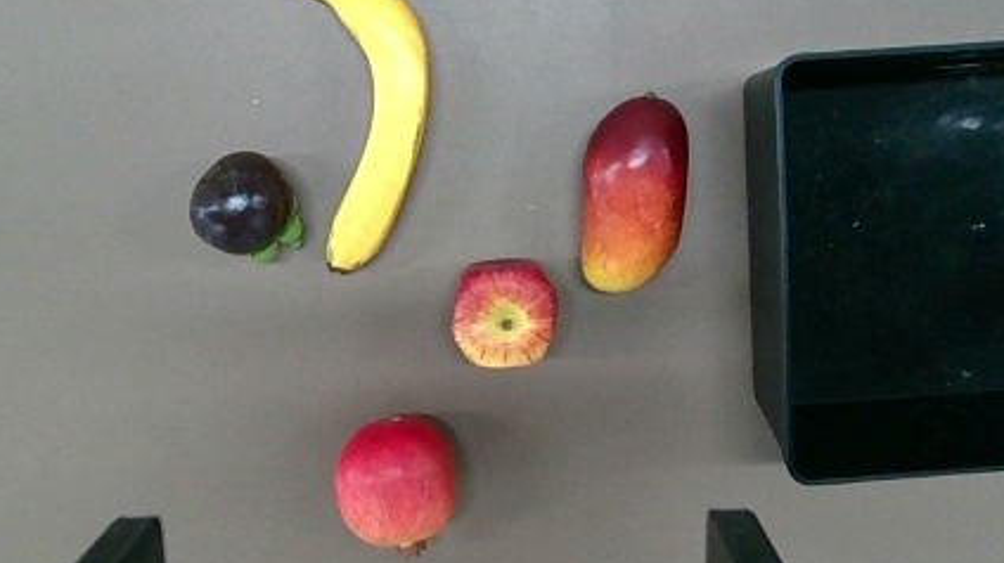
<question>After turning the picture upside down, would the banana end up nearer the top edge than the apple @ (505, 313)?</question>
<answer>No</answer>
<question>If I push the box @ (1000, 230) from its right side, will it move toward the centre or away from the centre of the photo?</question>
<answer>Toward the centre</answer>
